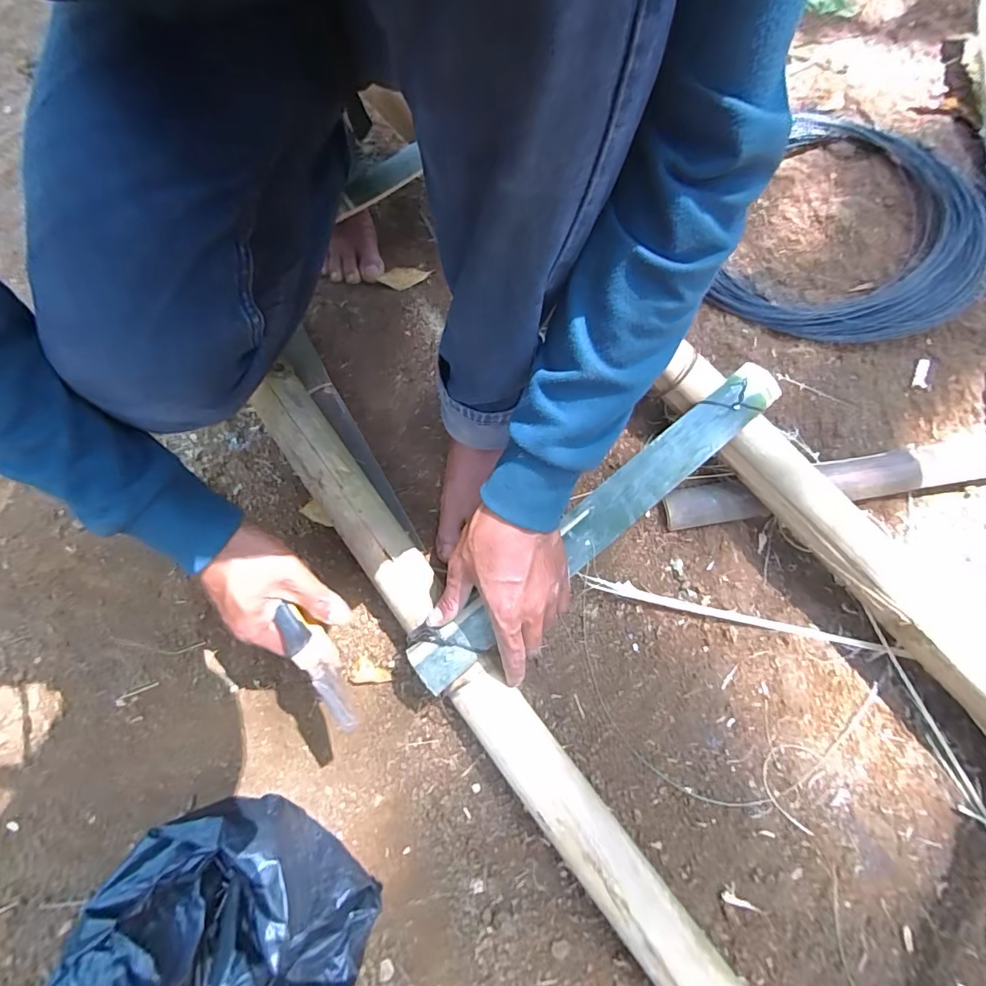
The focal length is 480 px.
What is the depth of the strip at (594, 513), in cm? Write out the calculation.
Edges: (416, 674), (764, 369)
Actual size ≈ 40.0 cm
Size in the image = √((764 - 416)² + (674 - 369)²) = 463 px
Depth = focal length · actual size / size in the image = 480 · 40.0 / 463 = 41.5 cm
